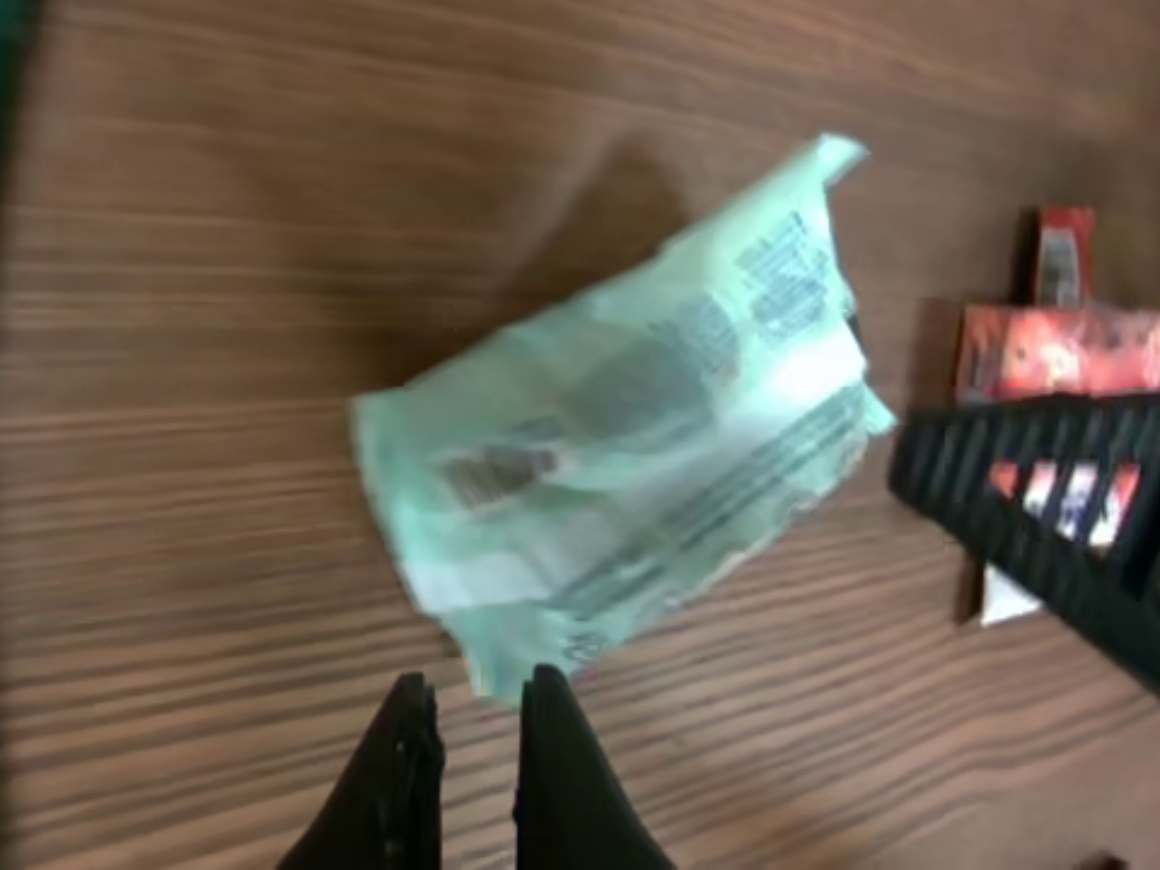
The packet has a width of 0.068 m.
Along its longest axis, the packet measures 0.113 m.
